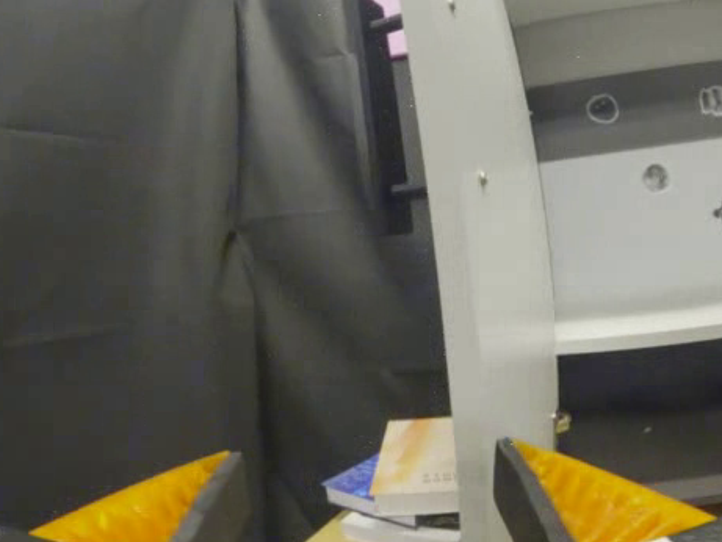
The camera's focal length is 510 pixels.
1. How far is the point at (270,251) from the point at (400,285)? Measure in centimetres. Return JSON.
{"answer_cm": 33.6}
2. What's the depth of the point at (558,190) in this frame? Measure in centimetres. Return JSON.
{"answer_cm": 68.5}
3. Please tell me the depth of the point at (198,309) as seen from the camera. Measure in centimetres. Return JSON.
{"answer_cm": 108.9}
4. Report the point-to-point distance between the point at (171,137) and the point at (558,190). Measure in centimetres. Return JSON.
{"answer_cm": 85.9}
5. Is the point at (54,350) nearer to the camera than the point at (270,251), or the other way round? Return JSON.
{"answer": "point at (54,350)"}
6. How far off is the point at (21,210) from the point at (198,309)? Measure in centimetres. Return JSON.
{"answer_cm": 46.7}
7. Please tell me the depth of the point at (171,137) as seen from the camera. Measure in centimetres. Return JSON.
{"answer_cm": 107.1}
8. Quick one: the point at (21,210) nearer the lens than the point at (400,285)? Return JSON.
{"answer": true}
